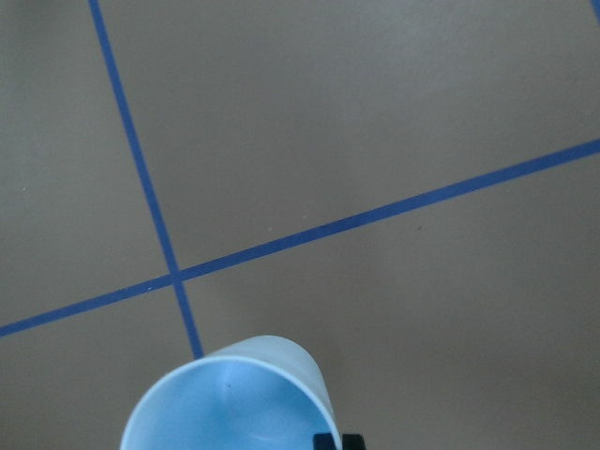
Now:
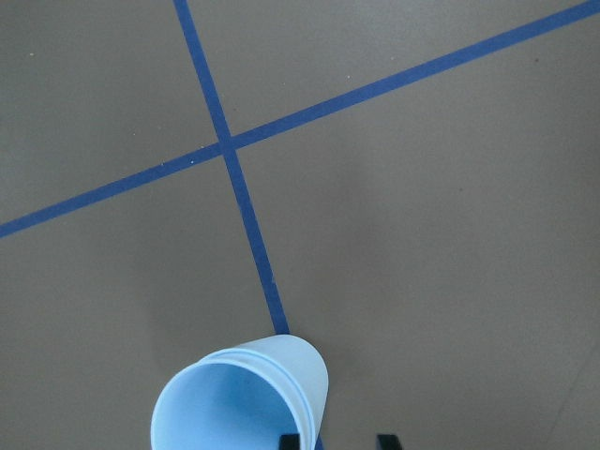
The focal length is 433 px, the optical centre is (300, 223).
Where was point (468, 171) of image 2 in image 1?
[373, 308]
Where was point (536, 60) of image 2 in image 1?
[432, 219]
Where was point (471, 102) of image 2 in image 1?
[377, 251]
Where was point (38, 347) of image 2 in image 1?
[48, 420]
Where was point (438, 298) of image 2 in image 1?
[347, 409]
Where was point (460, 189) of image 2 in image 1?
[367, 323]
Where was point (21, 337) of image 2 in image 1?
[34, 411]
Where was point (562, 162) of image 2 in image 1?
[448, 307]
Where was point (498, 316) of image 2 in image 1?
[393, 427]
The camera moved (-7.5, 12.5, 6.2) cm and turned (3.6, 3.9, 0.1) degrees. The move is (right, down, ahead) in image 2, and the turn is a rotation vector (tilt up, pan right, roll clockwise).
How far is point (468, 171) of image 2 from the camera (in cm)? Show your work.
Same point in image 1: (373, 308)
Lens distortion: small
Without the rotation = (373, 308) rotated by (-3.6, -3.9, -0.1) degrees = (344, 336)
Shift in y = 336 - 171 = 165 px
Pixels from centre = 336 - 223 = 113 px
Depth = (focal length * move down - pixels from centre * move ahead) / shift = (433 * 12.5 - 113 * 6.2) / 165 = (5412.5 - 700.6) / 165 = 4711.9 / 165 = 28.6 cm
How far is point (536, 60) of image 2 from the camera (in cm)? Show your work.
Same point in image 1: (432, 219)
Lens distortion: small
Without the rotation = (432, 219) rotated by (-3.6, -3.9, -0.1) degrees = (401, 246)
Shift in y = 246 - 60 = 186 px
Pixels from centre = 246 - 223 = 23 px
Depth = (focal length * move down - pixels from centre * move ahead) / shift = (433 * 12.5 - 23 * 6.2) / 186 = (5412.5 - 142.6) / 186 = 5269.9 / 186 = 28.3 cm
